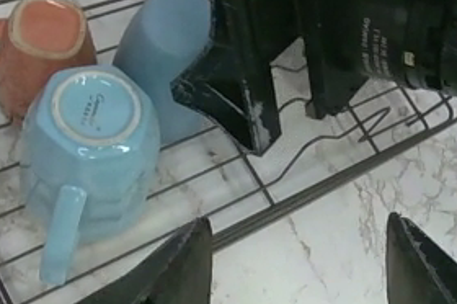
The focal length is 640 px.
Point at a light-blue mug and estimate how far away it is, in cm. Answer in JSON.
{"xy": [90, 128], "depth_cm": 34.3}
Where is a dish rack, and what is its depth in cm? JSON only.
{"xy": [203, 185], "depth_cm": 49.6}
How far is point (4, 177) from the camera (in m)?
0.45
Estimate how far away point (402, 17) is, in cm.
28.7
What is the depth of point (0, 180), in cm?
44.6
